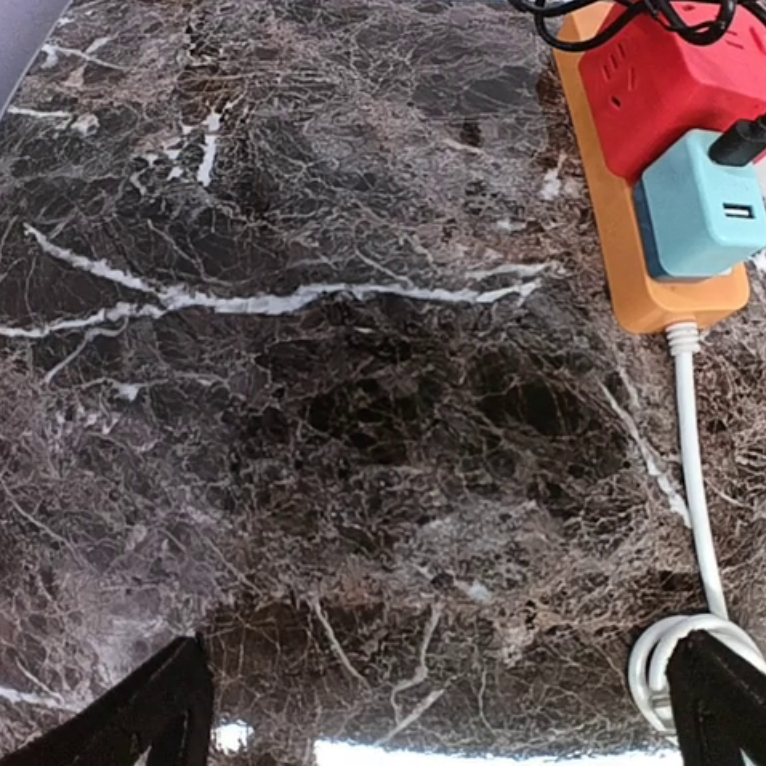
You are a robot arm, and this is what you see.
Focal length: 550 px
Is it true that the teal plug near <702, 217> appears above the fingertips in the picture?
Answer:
yes
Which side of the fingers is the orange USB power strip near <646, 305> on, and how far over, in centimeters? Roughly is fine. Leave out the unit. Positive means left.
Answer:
-7
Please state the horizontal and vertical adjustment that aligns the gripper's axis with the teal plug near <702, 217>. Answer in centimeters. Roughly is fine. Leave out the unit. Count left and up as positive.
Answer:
-8, 7
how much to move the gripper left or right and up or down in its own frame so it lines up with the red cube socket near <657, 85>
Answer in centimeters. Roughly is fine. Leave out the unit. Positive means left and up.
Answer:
-7, 11
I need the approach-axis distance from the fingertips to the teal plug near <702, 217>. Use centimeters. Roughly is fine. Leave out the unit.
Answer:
9
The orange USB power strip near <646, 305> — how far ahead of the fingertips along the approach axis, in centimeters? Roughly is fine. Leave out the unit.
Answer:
12
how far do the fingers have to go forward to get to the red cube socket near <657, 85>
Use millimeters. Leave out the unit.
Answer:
110
